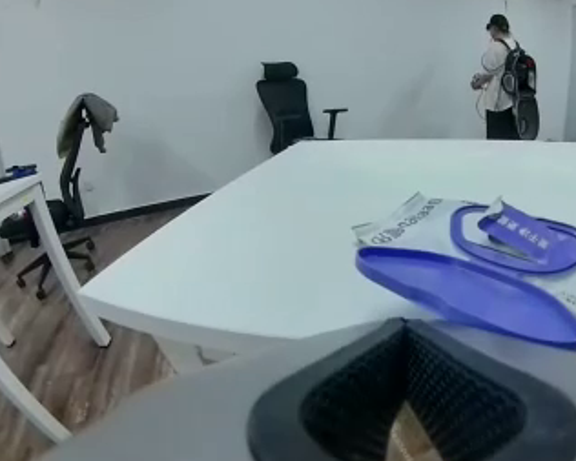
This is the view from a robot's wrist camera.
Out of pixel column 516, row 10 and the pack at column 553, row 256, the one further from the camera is pixel column 516, row 10.
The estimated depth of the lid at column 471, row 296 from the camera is 12 centimetres.
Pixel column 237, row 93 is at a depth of 234 centimetres.
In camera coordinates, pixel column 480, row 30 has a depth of 216 centimetres.
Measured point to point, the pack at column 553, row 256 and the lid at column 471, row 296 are 7 centimetres apart.
